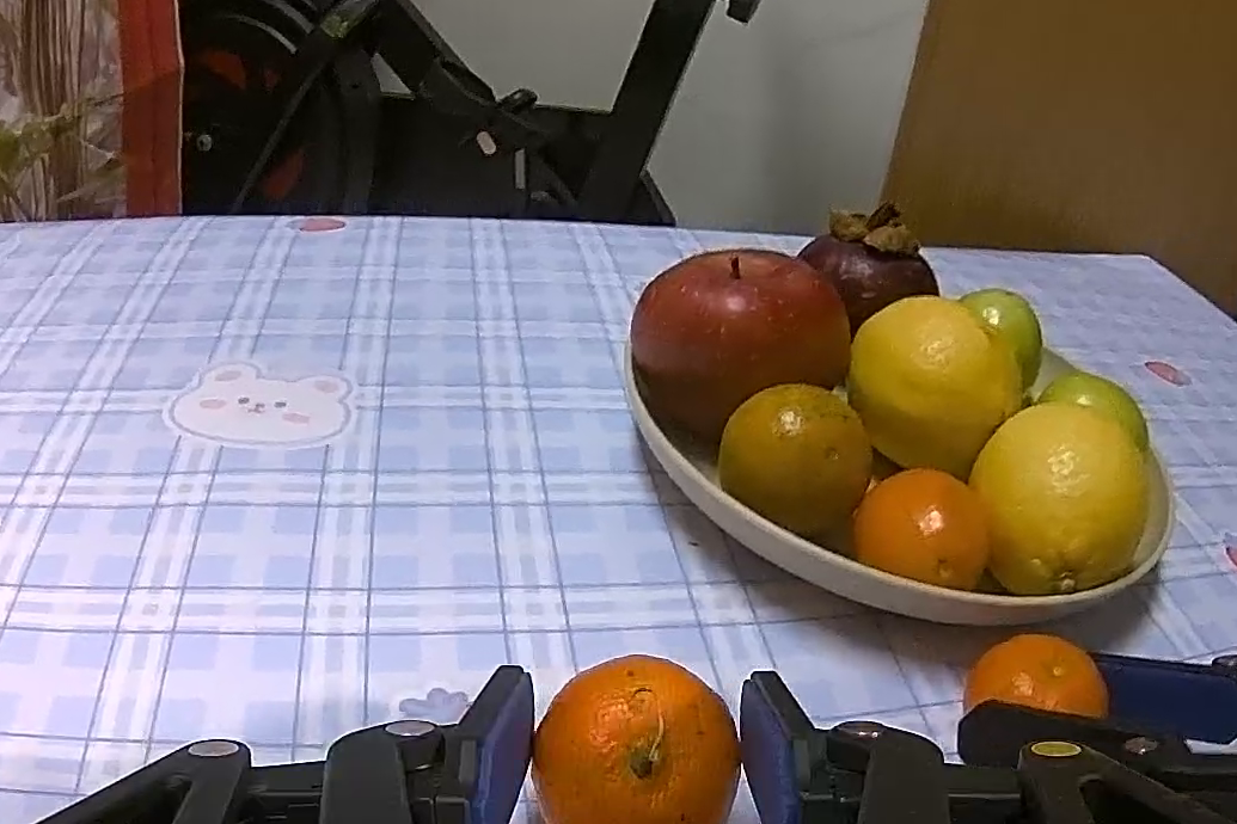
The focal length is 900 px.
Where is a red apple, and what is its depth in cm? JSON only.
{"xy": [723, 325], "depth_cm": 26.1}
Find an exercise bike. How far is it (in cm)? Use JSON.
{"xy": [292, 18], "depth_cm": 96.5}
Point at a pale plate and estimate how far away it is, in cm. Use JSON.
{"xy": [723, 508], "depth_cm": 23.8}
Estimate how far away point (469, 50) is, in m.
1.24
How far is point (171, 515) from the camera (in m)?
0.24
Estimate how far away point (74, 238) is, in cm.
38.1
